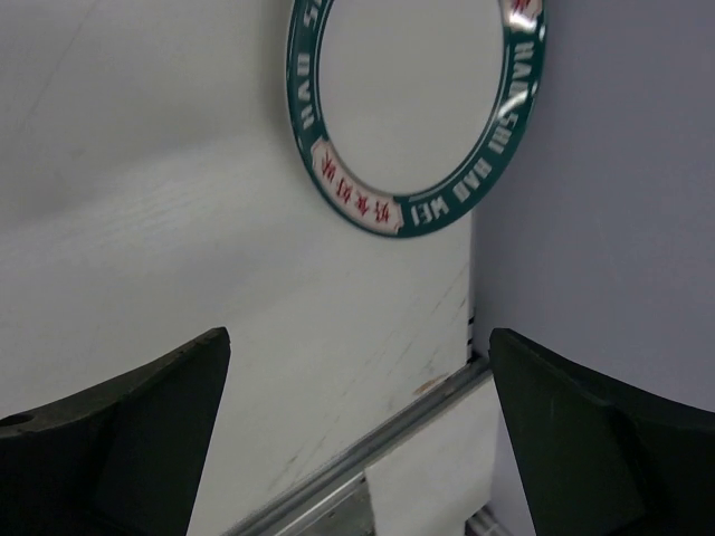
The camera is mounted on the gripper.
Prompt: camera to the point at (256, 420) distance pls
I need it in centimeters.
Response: Roughly 31cm.

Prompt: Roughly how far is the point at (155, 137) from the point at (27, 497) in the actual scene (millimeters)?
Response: ~175mm

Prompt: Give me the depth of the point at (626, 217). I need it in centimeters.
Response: I'd say 32cm.

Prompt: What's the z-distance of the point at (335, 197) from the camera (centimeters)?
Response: Estimated at 26cm.

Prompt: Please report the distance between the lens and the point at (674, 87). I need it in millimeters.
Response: Somewhere near 262mm.

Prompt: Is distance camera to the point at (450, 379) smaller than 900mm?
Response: Yep

